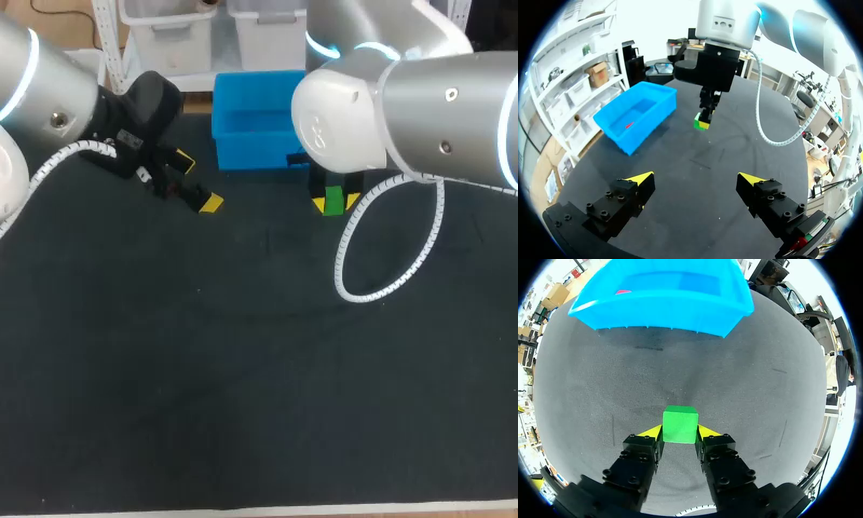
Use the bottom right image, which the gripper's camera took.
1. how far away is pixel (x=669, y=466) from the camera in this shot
About 5.2 in from the camera.
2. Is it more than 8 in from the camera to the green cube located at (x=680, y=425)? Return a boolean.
false
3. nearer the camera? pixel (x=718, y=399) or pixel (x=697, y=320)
Pixel (x=697, y=320).
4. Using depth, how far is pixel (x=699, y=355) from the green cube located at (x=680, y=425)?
roughly 3.3 in
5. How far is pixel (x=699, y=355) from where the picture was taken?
Estimated at 5.4 in.
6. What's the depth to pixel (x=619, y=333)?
Pixel (x=619, y=333) sits about 5.3 in away.
